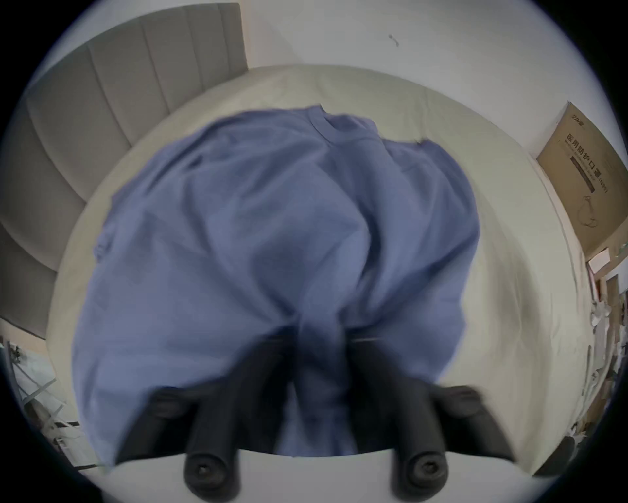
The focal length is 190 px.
### How much distance separates the camera from the point at (300, 99)?
A: 22.3 cm B: 45.6 cm C: 93.1 cm D: 10.9 cm
A

### Which would the camera see as farther away: the point at (340, 108) or the point at (240, 394)?
A: the point at (340, 108) B: the point at (240, 394)
A

### what is distance of the point at (218, 115) to the camera
A: 13.9 cm B: 9.0 cm C: 21.7 cm D: 5.8 cm
C

